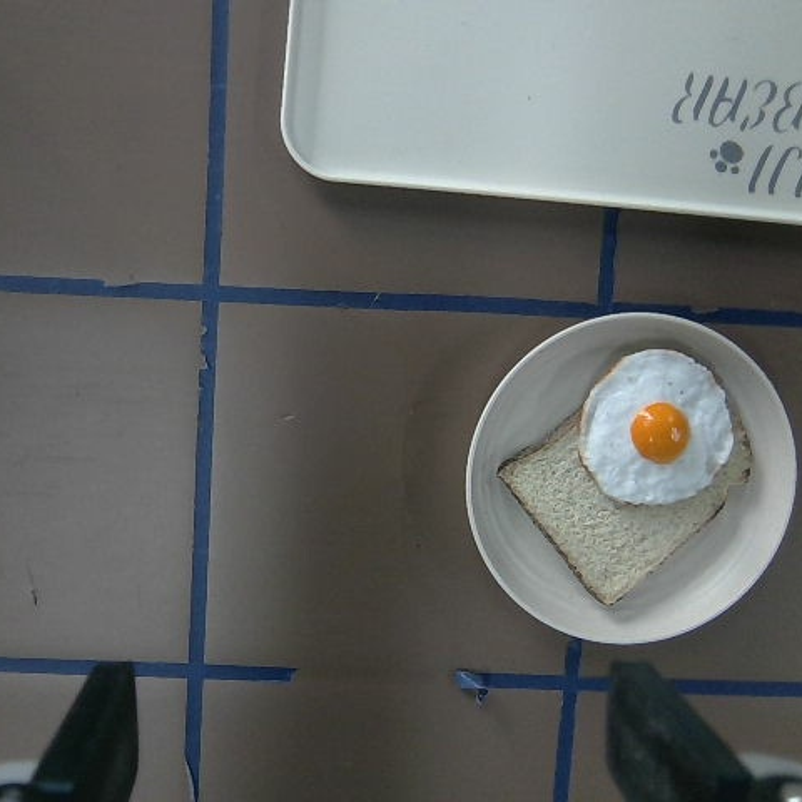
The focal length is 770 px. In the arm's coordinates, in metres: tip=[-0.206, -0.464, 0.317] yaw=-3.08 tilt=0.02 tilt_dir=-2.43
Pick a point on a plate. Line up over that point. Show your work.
Plate: at (722, 560)
Going straight down, the gripper lands at: (317, 447)
Error right in the picture ≈ 0.250 m
Error up in the picture ≈ -0.073 m
Picture right, in the arm's axes = (cos(yaw), sin(yaw)) = (cos(-3.08), sin(-3.08)) = (-0.998, -0.062)
Picture up, in the arm's axes = (-sin(yaw), cos(yaw)) = (0.062, -0.998)
Move = error right × picture right + error up × picture up = 0.250 × (-0.998, -0.062) + (-0.073) × (0.062, -0.998) = (-0.254, 0.057) m
New position = tip + move = (-0.206, -0.464) + (-0.254, 0.057) = (-0.460, -0.407) m
Distance to move = √((-0.254)² + 0.057²) = 0.260 m
Lined up before moving (within 0.02 m)? 0.260 ≥ 0.02, so no
